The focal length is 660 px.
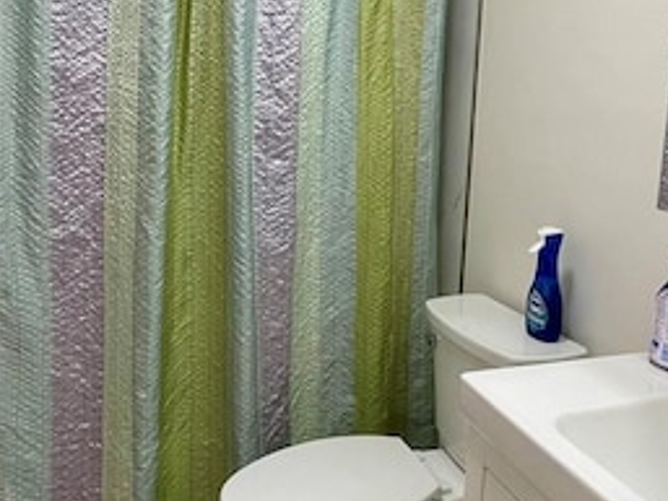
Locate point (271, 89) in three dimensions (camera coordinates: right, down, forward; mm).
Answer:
(-133, -385, 1556)

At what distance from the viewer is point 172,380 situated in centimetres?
164

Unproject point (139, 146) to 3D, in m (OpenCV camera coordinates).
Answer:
(-0.41, -0.24, 1.50)

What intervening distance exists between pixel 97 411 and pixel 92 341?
168 mm

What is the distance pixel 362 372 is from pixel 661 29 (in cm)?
112

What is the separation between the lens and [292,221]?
1630 mm

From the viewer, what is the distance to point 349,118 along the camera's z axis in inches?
63.9

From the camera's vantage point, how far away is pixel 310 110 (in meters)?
1.58

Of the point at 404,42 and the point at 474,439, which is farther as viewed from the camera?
the point at 404,42

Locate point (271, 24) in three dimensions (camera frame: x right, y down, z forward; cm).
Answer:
(-13, -53, 153)

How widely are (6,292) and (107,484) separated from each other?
50 centimetres

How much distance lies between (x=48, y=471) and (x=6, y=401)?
7.4 inches

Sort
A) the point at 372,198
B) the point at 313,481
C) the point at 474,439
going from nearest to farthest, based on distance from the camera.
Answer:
the point at 474,439 < the point at 313,481 < the point at 372,198

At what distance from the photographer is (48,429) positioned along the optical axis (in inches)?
62.0

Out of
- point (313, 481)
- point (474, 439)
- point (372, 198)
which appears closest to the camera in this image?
point (474, 439)

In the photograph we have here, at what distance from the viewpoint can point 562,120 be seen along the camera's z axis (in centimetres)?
133

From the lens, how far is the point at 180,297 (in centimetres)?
162

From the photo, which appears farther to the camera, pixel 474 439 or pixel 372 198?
pixel 372 198

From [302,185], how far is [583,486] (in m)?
1.10

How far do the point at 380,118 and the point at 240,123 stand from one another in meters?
0.36

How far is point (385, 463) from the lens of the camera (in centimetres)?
145

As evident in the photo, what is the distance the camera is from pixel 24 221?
1.48 metres

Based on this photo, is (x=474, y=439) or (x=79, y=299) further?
(x=79, y=299)
